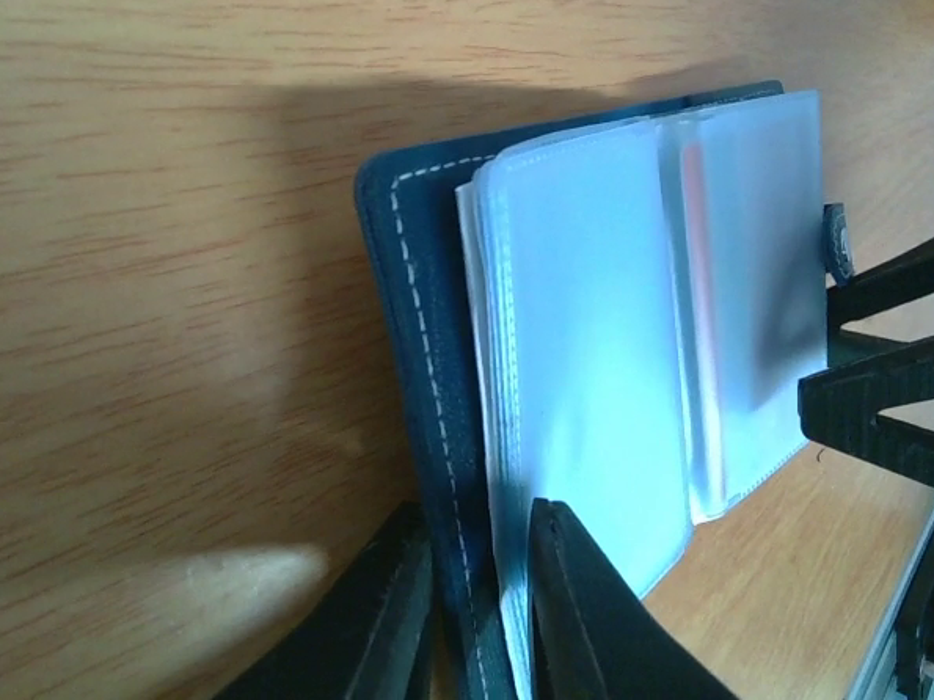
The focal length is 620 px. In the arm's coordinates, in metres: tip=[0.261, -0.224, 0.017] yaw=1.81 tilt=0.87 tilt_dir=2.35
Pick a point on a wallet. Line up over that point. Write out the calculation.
Wallet: at (405, 189)
Where the gripper would land: (441, 519)
Gap right in the image ≈ -0.018 m
Gap up in the image ≈ 0.051 m
Image right, in the arm's axes = (cos(yaw), sin(yaw)) = (cos(1.81), sin(1.81)) = (-0.237, 0.972)
Image up, in the arm's axes = (-sin(yaw), cos(yaw)) = (-0.972, -0.237)
Move = gap right × image right + gap up × image up = -0.018 × (-0.237, 0.972) + 0.051 × (-0.972, -0.237) = (-0.045, -0.030) m
Goal = tip + move = (0.261, -0.224) + (-0.045, -0.030) = (0.216, -0.254) m
Distance to move = √((-0.045)² + (-0.030)²) = 0.054 m
Lined up to begin with (within 0.02 m)? 0.054 ≥ 0.02, so no
